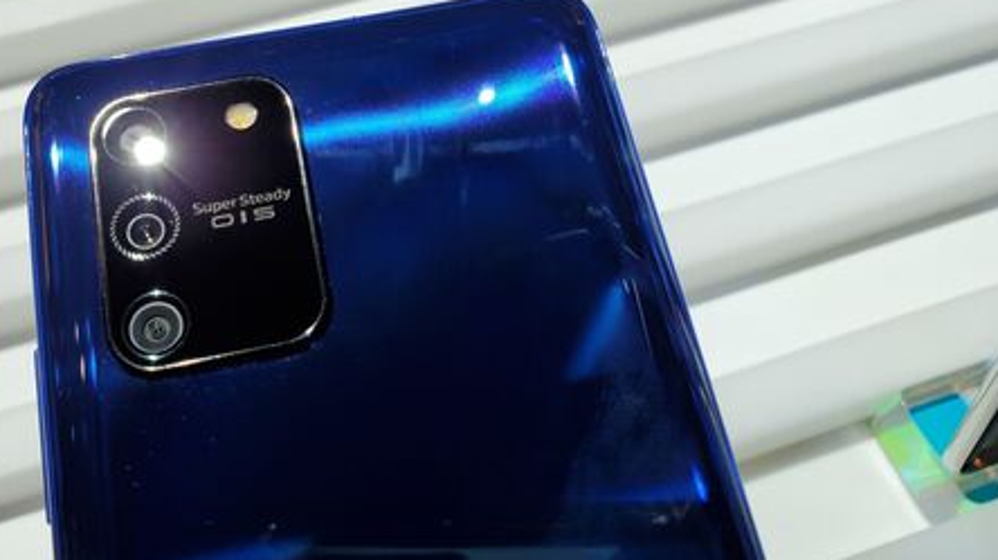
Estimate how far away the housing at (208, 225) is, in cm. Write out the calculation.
Edge pixels: (182, 88), (225, 360)
Real size: about 3.3 cm
Size in the image = sqrt((225 - 182)^2 + (360 - 88)^2) = 275 px
Focal length: about 920 px
Depth = focal length * real size / size in the image = 920 * 3.3 / 275 = 11.0 cm
